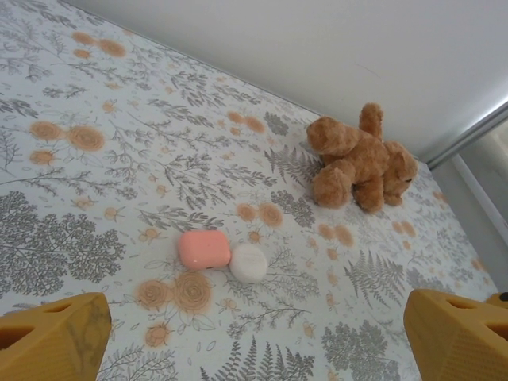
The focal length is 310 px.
Measured at the fingertips, my distance to the white case at (248, 263) is 27.8 cm.
The gripper's remaining advance to be level with the coral case at (204, 248) is 21.6 cm.
The arm's lateral step to align the jaws with the coral case at (204, 248) is 5.6 cm to the left.
